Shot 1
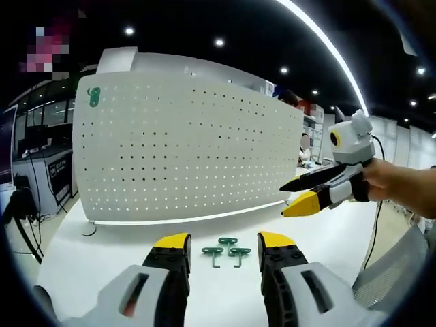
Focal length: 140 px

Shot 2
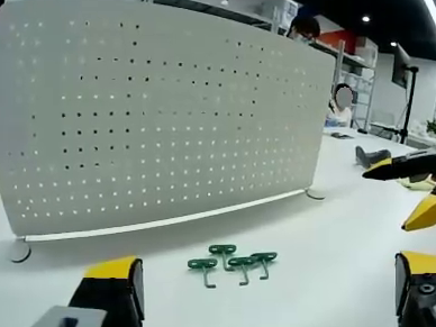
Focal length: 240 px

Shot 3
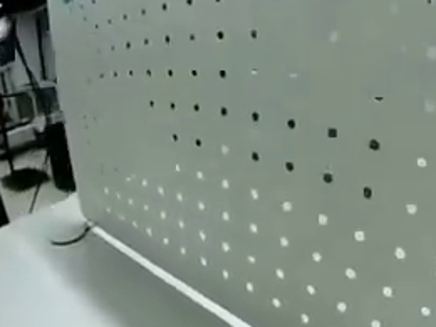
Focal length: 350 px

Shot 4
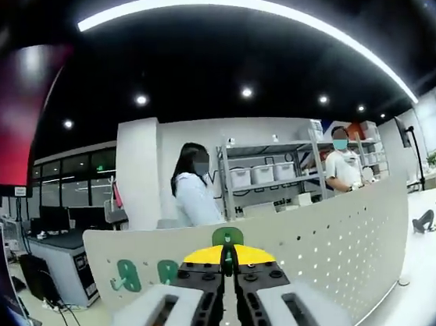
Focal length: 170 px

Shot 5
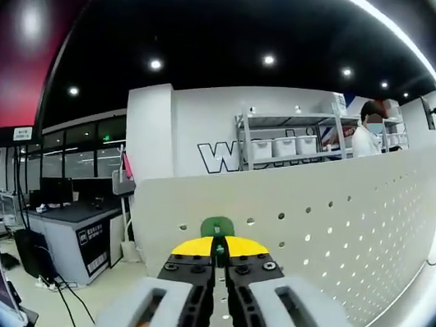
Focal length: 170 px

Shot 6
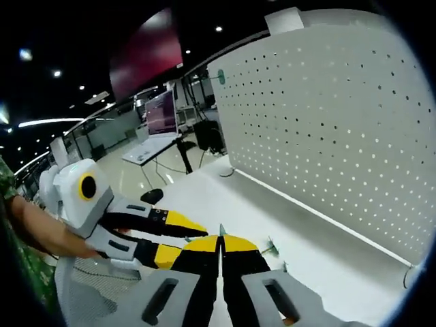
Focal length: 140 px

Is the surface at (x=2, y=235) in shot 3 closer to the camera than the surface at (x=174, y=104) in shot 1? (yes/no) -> no
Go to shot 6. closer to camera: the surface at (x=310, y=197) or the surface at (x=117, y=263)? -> the surface at (x=117, y=263)
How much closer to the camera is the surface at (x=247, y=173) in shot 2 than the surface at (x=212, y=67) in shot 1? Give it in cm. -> 205.9cm
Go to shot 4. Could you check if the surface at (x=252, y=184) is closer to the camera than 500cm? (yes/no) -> yes
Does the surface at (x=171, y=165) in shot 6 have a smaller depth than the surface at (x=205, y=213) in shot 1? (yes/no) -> no
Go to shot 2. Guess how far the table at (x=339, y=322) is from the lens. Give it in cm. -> around 22.6cm
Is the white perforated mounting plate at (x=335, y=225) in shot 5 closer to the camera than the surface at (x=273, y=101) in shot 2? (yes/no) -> yes
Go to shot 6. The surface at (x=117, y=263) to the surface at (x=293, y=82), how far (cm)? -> around 34.1cm
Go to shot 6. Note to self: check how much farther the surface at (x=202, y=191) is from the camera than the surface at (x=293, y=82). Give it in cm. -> around 26.4cm
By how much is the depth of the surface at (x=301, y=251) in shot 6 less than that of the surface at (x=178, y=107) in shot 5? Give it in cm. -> 245.5cm
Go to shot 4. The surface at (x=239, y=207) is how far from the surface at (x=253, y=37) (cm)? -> around 261.0cm
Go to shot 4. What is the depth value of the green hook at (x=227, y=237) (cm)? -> around 12.0cm
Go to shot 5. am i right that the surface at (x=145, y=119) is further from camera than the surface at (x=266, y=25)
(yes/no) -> yes
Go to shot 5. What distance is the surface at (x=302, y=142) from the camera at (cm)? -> around 209.6cm
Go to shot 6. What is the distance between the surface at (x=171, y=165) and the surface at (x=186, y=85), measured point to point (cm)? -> around 372.2cm
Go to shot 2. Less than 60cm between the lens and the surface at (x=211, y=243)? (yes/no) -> yes
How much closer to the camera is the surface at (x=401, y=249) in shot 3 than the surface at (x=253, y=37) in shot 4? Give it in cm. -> 154.7cm
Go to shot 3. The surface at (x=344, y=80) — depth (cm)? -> around 17.1cm
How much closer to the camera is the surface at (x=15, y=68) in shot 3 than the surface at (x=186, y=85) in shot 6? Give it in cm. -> 68.7cm
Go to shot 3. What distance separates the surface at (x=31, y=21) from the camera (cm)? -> around 471.1cm
